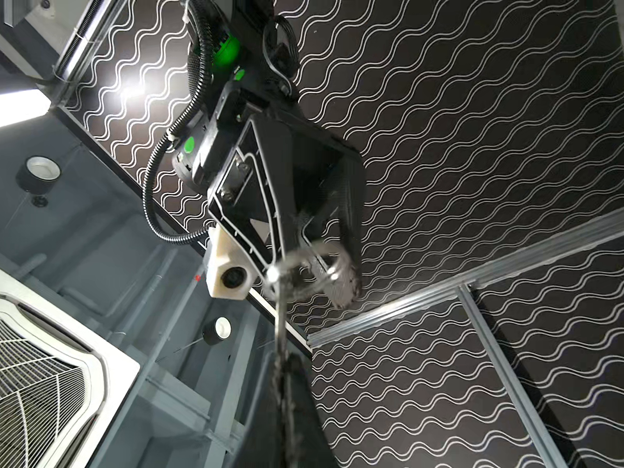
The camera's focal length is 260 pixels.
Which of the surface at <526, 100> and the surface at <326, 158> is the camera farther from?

The surface at <526, 100>.

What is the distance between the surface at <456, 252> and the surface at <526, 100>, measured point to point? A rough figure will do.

About 0.38 m.

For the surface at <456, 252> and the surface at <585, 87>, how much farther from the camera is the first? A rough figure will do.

About 0.24 m.

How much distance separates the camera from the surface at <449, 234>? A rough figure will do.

About 0.74 m.

